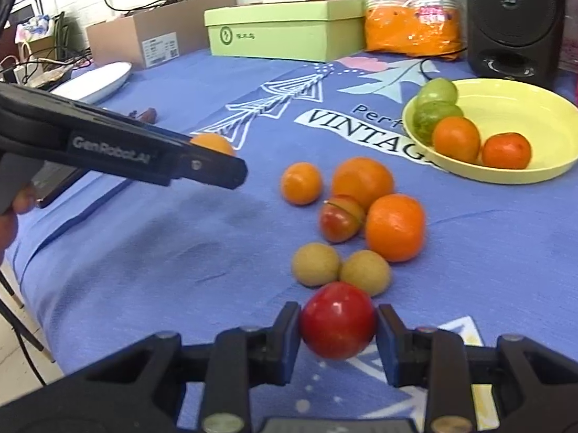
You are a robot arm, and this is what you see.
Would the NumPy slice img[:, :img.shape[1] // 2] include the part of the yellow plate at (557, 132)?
no
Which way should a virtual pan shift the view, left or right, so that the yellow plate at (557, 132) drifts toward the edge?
left
